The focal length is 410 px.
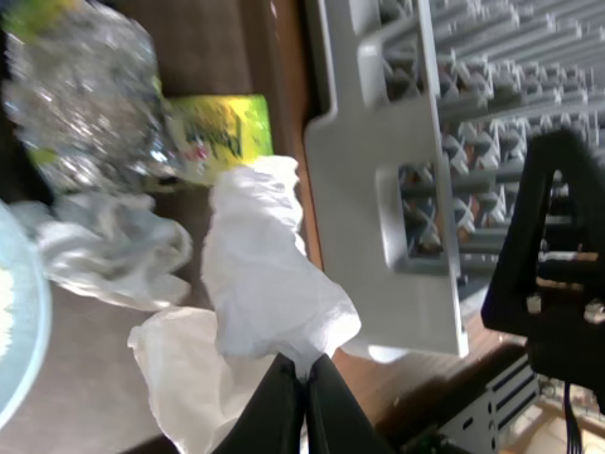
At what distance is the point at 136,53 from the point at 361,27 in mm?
124

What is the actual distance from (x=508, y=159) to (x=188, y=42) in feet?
1.070

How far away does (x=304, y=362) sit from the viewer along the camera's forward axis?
0.087m

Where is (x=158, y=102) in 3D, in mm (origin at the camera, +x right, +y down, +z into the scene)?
(-73, -62, 205)

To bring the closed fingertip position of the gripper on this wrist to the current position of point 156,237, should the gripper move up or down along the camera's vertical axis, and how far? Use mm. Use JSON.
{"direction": "up", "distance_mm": 29}

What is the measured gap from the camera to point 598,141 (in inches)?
20.58

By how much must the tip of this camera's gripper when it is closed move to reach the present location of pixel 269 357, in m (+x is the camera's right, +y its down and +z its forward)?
(-0.006, -0.002, 0.006)

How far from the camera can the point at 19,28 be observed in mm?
139

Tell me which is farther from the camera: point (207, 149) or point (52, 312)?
point (207, 149)

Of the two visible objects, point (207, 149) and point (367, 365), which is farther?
point (367, 365)

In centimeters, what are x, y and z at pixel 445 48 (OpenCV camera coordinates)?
(11.9, -14.8, 34.0)

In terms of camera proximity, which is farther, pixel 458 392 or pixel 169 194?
pixel 458 392

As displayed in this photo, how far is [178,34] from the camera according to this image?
0.735ft

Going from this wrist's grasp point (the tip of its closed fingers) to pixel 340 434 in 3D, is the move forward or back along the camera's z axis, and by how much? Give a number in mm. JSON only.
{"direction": "back", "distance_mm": 35}

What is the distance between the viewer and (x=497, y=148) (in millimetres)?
390

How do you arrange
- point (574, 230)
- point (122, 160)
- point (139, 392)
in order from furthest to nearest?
1. point (139, 392)
2. point (122, 160)
3. point (574, 230)

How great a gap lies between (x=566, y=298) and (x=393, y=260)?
0.353 feet

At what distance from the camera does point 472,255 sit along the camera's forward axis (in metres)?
0.349

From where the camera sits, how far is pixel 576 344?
138 mm

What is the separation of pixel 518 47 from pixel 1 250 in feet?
1.366

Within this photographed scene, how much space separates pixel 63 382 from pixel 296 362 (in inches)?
6.31

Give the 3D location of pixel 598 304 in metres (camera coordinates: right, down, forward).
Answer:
(0.098, 0.026, 0.136)

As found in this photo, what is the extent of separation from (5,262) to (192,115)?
0.115 meters

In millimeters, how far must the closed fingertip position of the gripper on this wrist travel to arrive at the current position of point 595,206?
111

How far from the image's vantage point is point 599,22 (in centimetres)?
44.9

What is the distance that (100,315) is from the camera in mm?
202

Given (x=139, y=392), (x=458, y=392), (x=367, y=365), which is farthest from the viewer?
(x=458, y=392)
